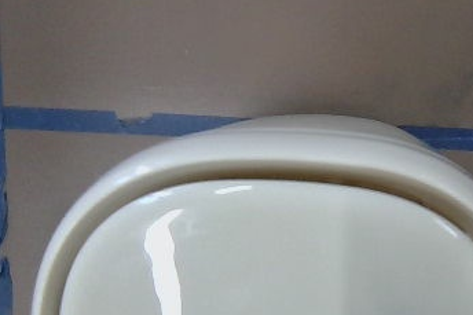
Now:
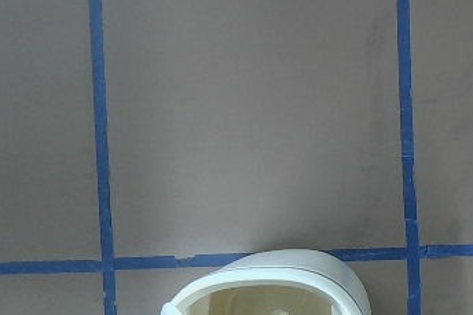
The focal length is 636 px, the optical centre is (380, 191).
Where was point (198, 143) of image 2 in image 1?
out of view
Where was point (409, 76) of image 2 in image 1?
out of view
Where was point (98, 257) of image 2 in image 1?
out of view
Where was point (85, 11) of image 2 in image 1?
out of view
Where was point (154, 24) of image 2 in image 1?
out of view
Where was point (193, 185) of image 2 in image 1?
out of view
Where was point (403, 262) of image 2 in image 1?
out of view
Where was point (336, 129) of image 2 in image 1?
out of view
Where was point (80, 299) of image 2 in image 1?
out of view
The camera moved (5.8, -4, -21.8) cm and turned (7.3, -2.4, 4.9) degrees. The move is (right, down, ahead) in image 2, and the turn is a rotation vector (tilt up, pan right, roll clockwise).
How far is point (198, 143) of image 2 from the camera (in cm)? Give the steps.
Match in image 1: out of view, so can't triangulate
Depth by eye ≈ 49.4 cm
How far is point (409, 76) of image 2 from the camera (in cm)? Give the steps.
Match in image 1: out of view, so can't triangulate
Depth by eye ≈ 48.7 cm
